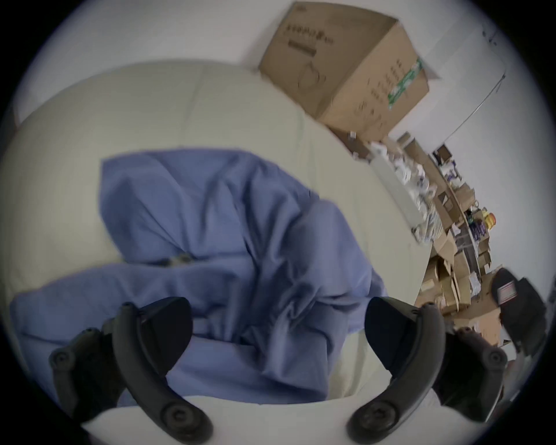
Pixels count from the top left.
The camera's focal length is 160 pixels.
Check whether the distance from the camera to the spot at pixel (x=368, y=91) is below 20 cm.
no

Would you say the spot at pixel (x=151, y=262) or the spot at pixel (x=188, y=101) is farther from the camera?
the spot at pixel (x=188, y=101)

Judging by depth only, is the spot at pixel (x=325, y=173) nearer to the viewer than the spot at pixel (x=205, y=256)?
no

Please tell me the depth of the spot at pixel (x=134, y=224) as seen from the camera. Roughly is fine.
approximately 12 cm

How far does the spot at pixel (x=241, y=335) sit from the spot at pixel (x=188, y=101)? Roughly is fine.
approximately 42 cm

